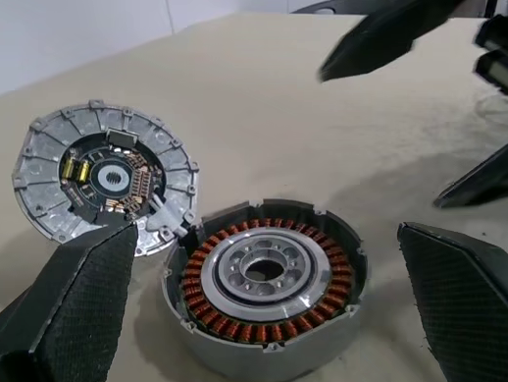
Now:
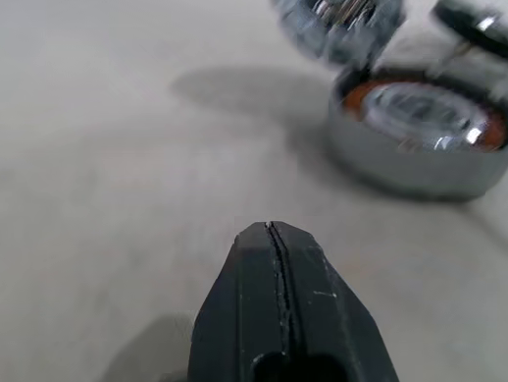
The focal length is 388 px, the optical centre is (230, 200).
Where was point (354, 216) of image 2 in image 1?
hidden
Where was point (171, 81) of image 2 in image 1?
[260, 169]
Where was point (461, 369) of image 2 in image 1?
out of view
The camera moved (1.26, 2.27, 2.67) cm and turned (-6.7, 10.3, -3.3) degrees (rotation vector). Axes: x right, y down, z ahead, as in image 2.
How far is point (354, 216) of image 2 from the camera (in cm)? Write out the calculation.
Same point in image 1: hidden, so can't triangulate
Depth by eye: about 16.6 cm
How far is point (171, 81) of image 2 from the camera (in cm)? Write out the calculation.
Same point in image 1: (260, 169)
Lens distortion: small
Without the rotation = (260, 169) rotated by (6.7, -10.3, 3.3) degrees = (193, 122)
Parallax in y = 122 - 81 = 41 px
Pixels from centre = 122 - 200 = -78 px
Depth = (focal length * move down - pixels from centre * move ahead) / parallax = (388 * 2.27 - (-78) * 2.67) / 41 = (880.76 - (-208.26)) / 41 = 1089.02 / 41 = 26.6 cm
